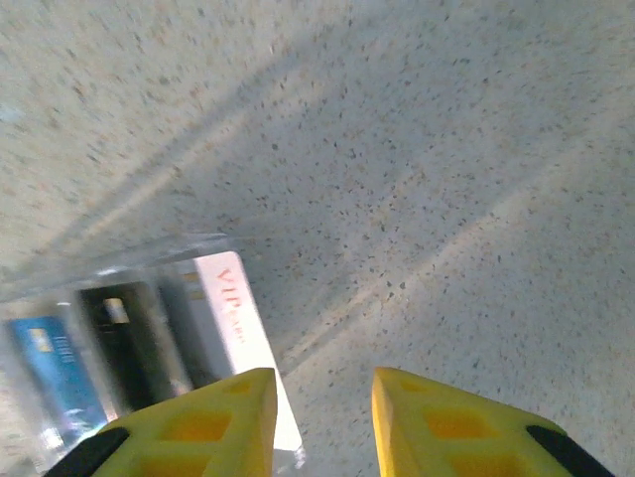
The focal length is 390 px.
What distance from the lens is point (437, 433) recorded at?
0.227 feet

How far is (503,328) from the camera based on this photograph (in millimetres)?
257

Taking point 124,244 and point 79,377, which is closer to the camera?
point 79,377

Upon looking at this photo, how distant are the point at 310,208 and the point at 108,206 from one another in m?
0.102

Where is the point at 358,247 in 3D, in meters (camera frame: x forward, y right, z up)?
(0.225, 0.023, -0.003)

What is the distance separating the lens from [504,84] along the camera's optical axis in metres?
0.238

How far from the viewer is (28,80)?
0.582 ft

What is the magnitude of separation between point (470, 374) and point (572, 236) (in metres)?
0.117

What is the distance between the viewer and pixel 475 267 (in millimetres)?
247

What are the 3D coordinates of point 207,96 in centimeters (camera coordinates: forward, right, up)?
(19.7, -5.7, 7.4)

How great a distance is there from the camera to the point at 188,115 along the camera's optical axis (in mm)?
196

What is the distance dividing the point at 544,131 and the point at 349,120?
0.133m

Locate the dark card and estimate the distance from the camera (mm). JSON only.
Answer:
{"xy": [123, 348], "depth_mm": 154}

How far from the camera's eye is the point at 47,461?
195mm

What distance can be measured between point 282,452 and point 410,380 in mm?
98

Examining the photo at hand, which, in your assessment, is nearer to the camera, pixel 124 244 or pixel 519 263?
pixel 124 244

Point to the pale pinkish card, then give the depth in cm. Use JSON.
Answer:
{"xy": [232, 324], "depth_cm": 15.4}

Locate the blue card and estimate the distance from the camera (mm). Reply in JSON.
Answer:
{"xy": [48, 383], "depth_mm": 168}

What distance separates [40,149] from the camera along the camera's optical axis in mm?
181

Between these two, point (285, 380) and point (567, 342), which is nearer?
point (285, 380)
